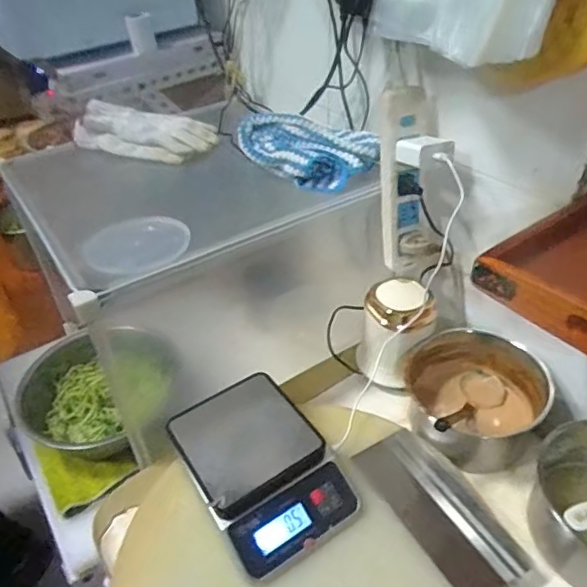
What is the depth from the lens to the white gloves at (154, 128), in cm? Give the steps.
Edges: (75, 121), (213, 148)
Physical size across the view ≈ 22.6 cm
Size in pixels = sqrt((213 - 75)^2 + (148 - 121)^2) = 141 px
Focal length ≈ 510 px
Distance = focal length * physical size / size in pixels = 510 * 22.6 / 141 = 81.7 cm
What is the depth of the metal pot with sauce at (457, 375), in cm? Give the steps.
Edges: (406, 387), (555, 387)
Physical size across the view ≈ 19.9 cm
Size in pixels = 555 - 406 = 149 px
Distance = focal length * physical size / size in pixels = 510 * 19.9 / 149 = 68.1 cm
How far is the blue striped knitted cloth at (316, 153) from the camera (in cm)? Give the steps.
Edges: (237, 130), (377, 163)
Physical size across the view ≈ 20.3 cm
Size in pixels = sqrt((377 - 237)^2 + (163 - 130)^2) = 144 px
Distance = focal length * physical size / size in pixels = 510 * 20.3 / 144 = 71.9 cm
